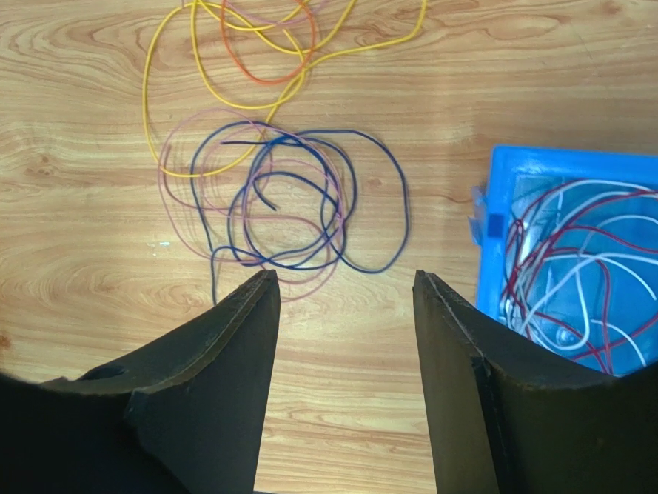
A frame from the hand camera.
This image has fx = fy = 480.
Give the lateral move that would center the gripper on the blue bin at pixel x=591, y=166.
right 0.106 m

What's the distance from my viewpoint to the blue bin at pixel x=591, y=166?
~0.206 m

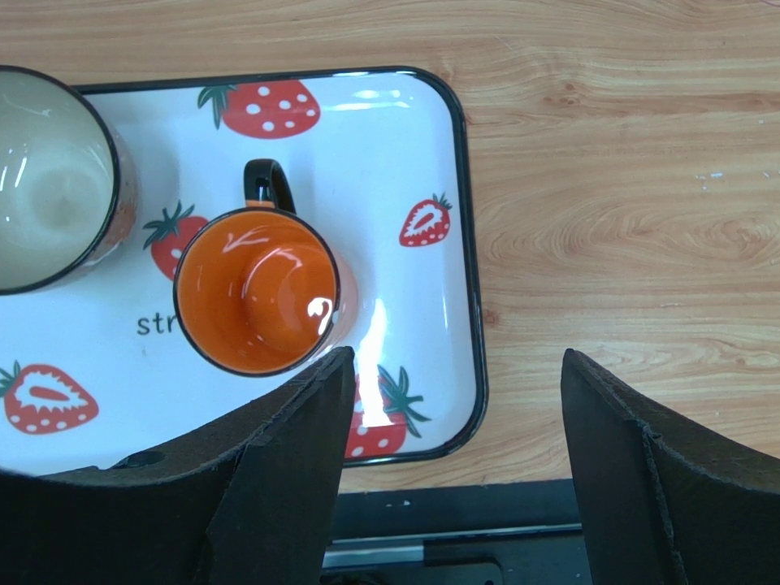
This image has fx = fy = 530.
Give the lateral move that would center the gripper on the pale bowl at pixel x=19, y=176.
left 0.285 m

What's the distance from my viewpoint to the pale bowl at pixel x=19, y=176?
~0.335 m

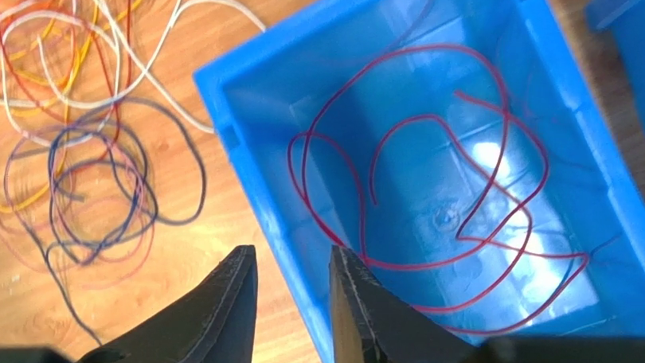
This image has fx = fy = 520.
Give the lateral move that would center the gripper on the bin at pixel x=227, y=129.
left 0.031 m

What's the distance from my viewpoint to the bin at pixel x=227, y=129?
~0.245 m

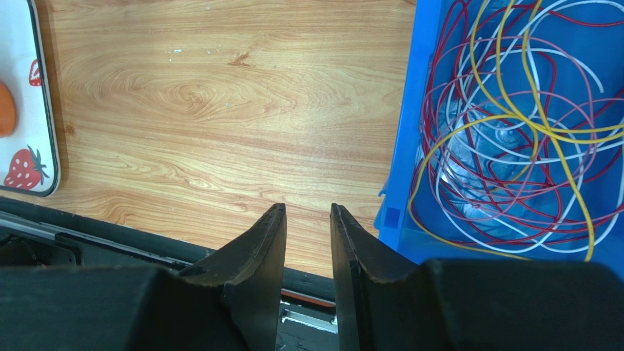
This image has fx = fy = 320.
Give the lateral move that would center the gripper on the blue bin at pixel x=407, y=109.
right 0.049 m

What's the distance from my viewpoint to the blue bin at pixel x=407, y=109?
~0.153 m

